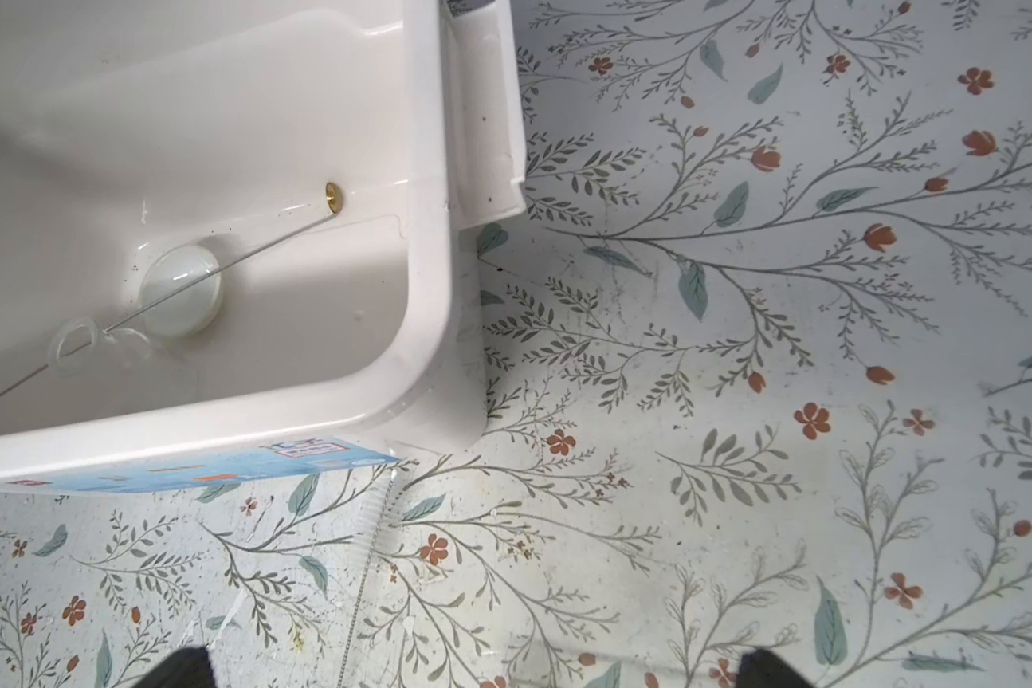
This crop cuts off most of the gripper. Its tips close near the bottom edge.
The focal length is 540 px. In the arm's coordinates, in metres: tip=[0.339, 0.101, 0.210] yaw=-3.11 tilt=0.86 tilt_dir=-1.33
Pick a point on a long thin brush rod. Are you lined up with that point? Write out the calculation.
Long thin brush rod: at (348, 656)
Going straight down, the gripper lands at: (559, 623)
Offset right in the picture ≈ -0.117 m
Offset up in the picture ≈ -0.015 m
Picture right, in the arm's axes = (cos(yaw), sin(yaw)) = (cos(-3.11), sin(-3.11)) = (-1.000, -0.032)
Picture up, in the arm's axes = (-sin(yaw), cos(yaw)) = (0.032, -1.000)
Move = offset right · picture right + offset up · picture up = -0.117 · (-1.000, -0.032) + (-0.015) · (0.032, -1.000) = (0.117, 0.019) m
New position = tip + move = (0.339, 0.101) + (0.117, 0.019) = (0.456, 0.120) m
Distance to move = √(0.117² + 0.019²) = 0.119 m
Lined up (within 0.02 m)? 0.119 ≥ 0.02, so no
